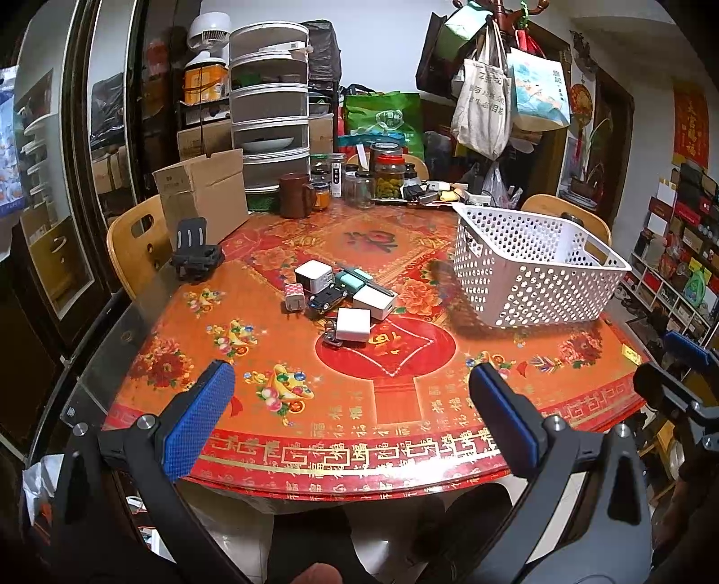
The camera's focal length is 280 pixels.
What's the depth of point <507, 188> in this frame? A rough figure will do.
103cm.
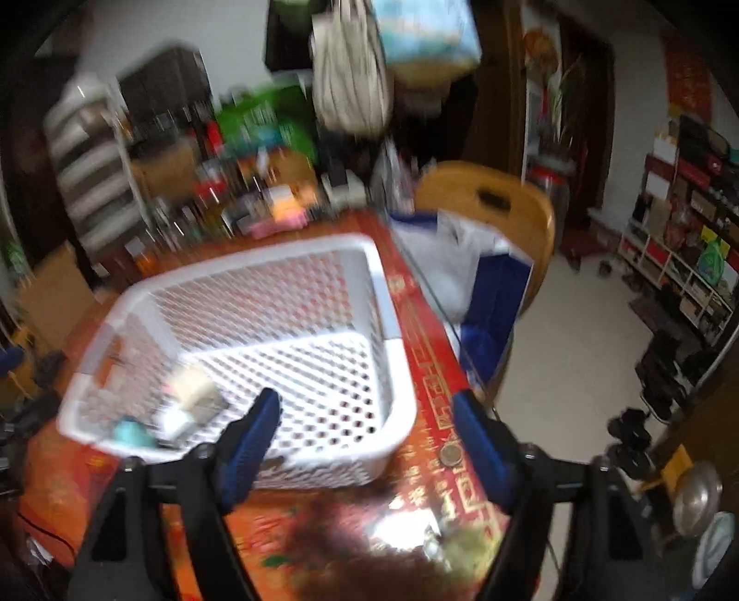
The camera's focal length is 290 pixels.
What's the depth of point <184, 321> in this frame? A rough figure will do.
32cm.
